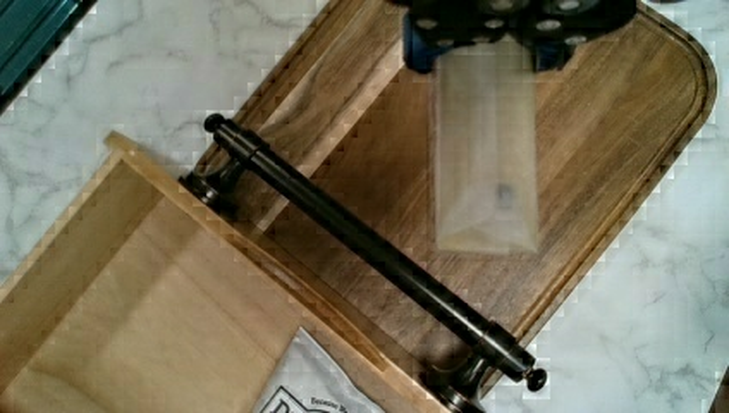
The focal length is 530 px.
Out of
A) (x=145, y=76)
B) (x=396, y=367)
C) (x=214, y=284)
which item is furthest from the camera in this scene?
(x=145, y=76)

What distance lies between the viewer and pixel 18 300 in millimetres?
383

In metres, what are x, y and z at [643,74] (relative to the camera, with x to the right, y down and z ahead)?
(0.226, -0.105, 0.444)

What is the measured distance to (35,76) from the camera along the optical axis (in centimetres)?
52.7

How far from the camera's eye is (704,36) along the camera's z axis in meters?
0.448

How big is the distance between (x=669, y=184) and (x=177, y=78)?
44.7 centimetres

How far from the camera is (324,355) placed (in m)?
0.416

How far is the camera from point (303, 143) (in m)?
0.468

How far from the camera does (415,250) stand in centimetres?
43.8

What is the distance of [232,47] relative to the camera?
1.659 feet

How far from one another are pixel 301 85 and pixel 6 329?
30.0 centimetres

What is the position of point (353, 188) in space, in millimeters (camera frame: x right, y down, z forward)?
(-17, -11, 455)

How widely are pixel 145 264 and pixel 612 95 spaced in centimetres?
42.1

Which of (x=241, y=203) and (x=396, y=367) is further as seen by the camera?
(x=241, y=203)

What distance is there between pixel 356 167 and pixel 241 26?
0.604ft

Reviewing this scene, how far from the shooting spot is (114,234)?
0.440 metres

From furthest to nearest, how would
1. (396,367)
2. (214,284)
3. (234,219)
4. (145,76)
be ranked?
1. (145,76)
2. (214,284)
3. (234,219)
4. (396,367)

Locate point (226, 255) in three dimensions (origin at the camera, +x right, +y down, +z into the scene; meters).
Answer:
(-0.124, 0.046, 0.450)

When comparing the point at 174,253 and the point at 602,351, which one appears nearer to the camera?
the point at 602,351

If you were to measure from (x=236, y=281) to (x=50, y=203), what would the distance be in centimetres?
20.9

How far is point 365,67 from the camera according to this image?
0.470 m

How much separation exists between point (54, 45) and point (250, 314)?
1.118 feet

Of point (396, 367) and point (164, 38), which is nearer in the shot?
point (396, 367)
